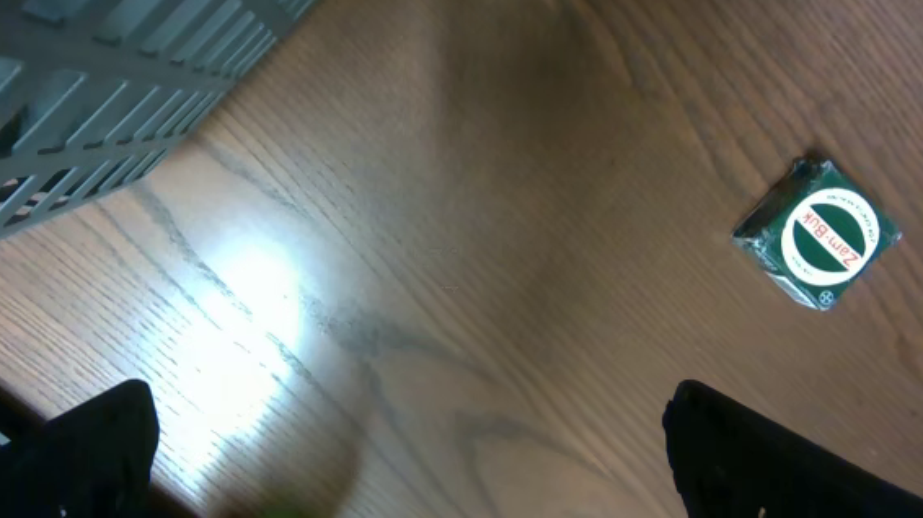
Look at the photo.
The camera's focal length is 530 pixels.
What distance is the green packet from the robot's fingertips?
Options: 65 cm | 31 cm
31 cm
